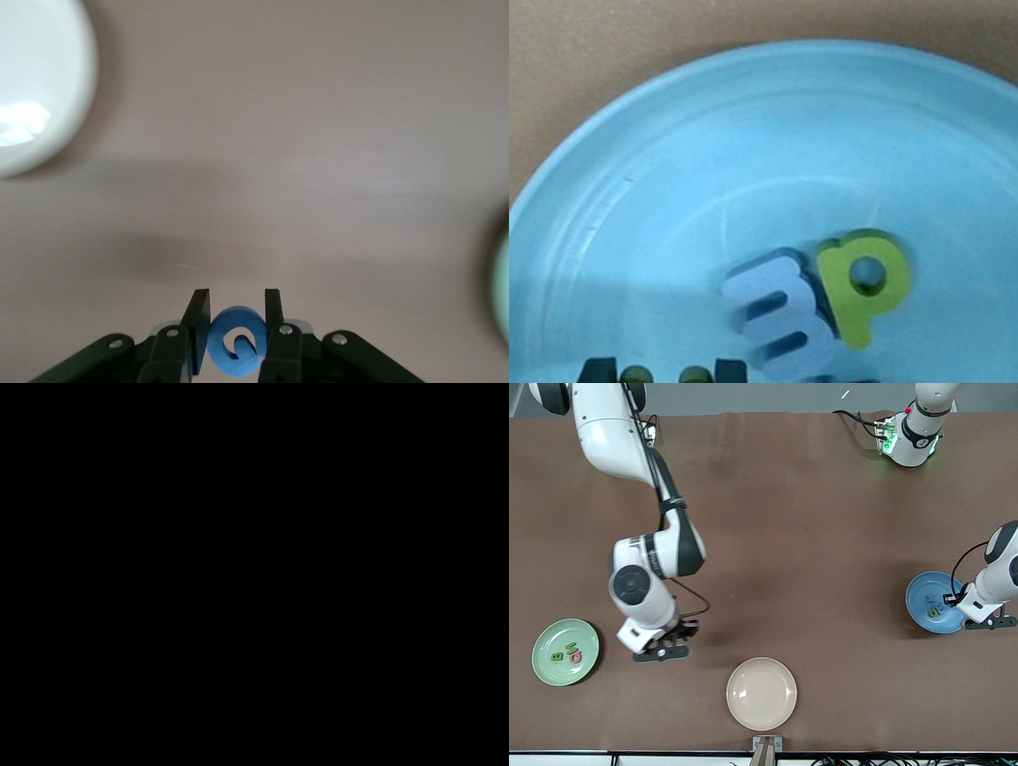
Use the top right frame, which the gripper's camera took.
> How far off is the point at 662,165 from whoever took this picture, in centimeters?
Maybe 19.1 cm.
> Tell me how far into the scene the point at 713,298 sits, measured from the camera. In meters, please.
It's roughly 0.203 m from the lens.
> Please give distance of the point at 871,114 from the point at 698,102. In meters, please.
0.047 m
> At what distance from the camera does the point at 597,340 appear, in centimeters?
Approximately 20.7 cm.
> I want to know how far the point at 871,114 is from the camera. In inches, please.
The depth is 7.2 in.
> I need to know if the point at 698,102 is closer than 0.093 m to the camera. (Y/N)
N.
